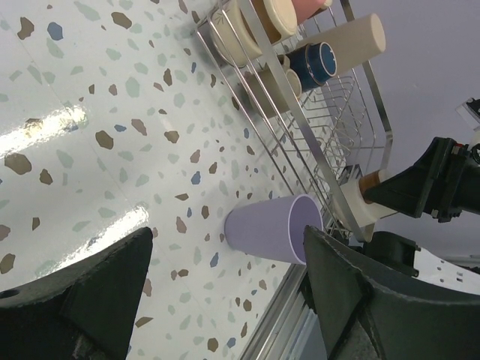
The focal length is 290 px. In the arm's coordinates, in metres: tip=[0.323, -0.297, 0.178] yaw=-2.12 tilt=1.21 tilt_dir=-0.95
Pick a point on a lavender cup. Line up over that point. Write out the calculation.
Lavender cup: at (270, 226)
Spot straight below the gripper: (98, 234)
Gap right in the picture ≈ 0.149 m
Gap up in the picture ≈ 0.011 m
Picture right, in the arm's axes = (cos(yaw), sin(yaw)) = (cos(-2.12), sin(-2.12)) = (-0.522, -0.853)
Picture up, in the arm's axes = (-sin(yaw), cos(yaw)) = (0.853, -0.522)
Move = gap right · picture right + gap up · picture up = 0.149 · (-0.522, -0.853) + 0.011 · (0.853, -0.522) = (-0.068, -0.133) m
Goal = tip + move = (0.323, -0.297) + (-0.068, -0.133) = (0.255, -0.430) m
Length of the move = √((-0.068)² + (-0.133)²) = 0.149 m
Lined up before moving (within 0.02 m)? 0.149 ≥ 0.02, so no
